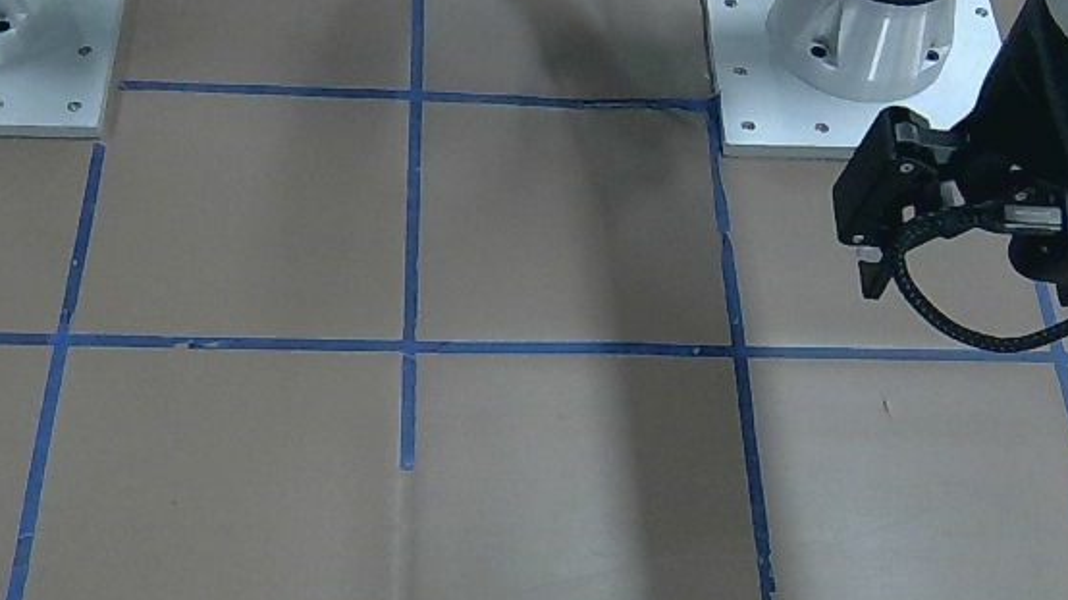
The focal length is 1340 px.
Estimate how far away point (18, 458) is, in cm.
91.4
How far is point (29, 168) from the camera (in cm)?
103.9
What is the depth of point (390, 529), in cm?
89.5
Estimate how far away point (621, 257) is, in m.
1.026
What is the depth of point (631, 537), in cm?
90.1
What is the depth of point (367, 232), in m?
1.018
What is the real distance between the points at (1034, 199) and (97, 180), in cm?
73.7
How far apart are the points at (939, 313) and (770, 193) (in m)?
0.162
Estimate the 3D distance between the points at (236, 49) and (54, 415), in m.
0.365
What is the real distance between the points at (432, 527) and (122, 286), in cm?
30.2
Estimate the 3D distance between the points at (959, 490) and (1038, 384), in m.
0.115
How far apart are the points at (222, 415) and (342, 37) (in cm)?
36.9
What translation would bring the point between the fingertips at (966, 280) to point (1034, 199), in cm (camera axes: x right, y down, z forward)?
-0.3, -2.1, -8.7
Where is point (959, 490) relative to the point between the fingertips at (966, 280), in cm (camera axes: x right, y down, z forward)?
10.1, 10.5, 31.6
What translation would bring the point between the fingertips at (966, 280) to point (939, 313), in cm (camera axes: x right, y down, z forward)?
11.0, -2.6, 38.4
